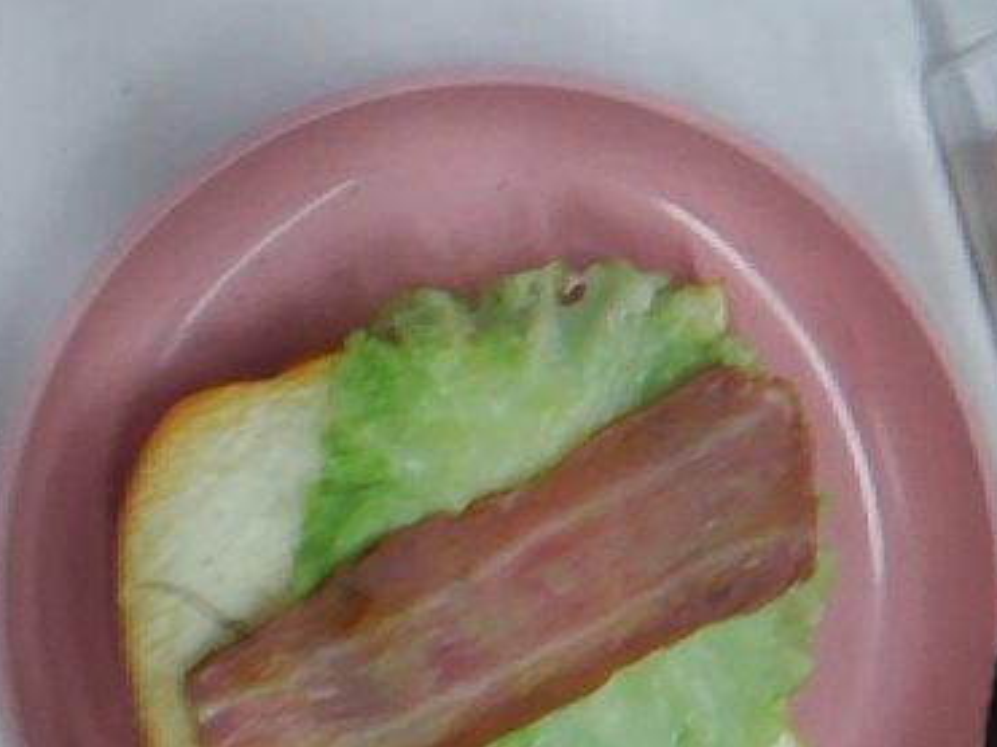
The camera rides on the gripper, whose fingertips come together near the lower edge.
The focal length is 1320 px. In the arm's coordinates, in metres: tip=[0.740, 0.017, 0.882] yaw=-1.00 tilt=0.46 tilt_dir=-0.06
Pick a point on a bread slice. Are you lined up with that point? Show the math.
Bread slice: pixel (224, 474)
Going straight down, the gripper lands at: (234, 561)
Gap right in the picture ≈ -0.002 m
Gap up in the picture ≈ 0.017 m
Picture right, in the arm's axes = (cos(yaw), sin(yaw)) = (cos(-1.00), sin(-1.00)) = (0.540, -0.841)
Picture up, in the arm's axes = (-sin(yaw), cos(yaw)) = (0.841, 0.540)
Move = gap right × picture right + gap up × picture up = -0.002 × (0.540, -0.841) + 0.017 × (0.841, 0.540) = (0.013, 0.011) m
Target = tip + move = (0.740, 0.017) + (0.013, 0.011) = (0.753, 0.028) m
Length of the move = √(0.013² + 0.011²) = 0.017 m
Lined up (within 0.02 m)? 0.017 < 0.02, so yes
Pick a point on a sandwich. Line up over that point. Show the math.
Sandwich: pixel (474, 581)
Going straight down, the gripper lands at: (234, 561)
Gap right in the picture ≈ 0.044 m
Gap up in the picture ≈ -0.003 m
Picture right, in the arm's axes = (cos(yaw), sin(yaw)) = (cos(-1.00), sin(-1.00)) = (0.540, -0.841)
Picture up, in the arm's axes = (-sin(yaw), cos(yaw)) = (0.841, 0.540)
Move = gap right × picture right + gap up × picture up = 0.044 × (0.540, -0.841) + (-0.003) × (0.841, 0.540) = (0.021, -0.039) m
Target = tip + move = (0.740, 0.017) + (0.021, -0.039) = (0.761, -0.022) m
Length of the move = √(0.021² + (-0.039)²) = 0.044 m
Already lined up (within 0.02 m)? 0.044 ≥ 0.02, so no
